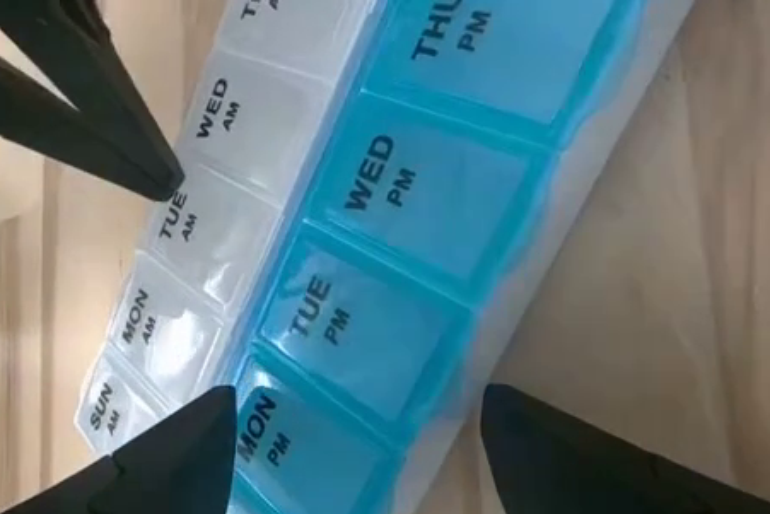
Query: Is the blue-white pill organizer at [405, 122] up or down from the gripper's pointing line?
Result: Up.
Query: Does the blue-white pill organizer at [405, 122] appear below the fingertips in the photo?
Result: No.
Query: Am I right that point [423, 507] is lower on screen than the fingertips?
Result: Yes.
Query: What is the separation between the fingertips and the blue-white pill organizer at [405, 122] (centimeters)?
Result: 5.6 cm.
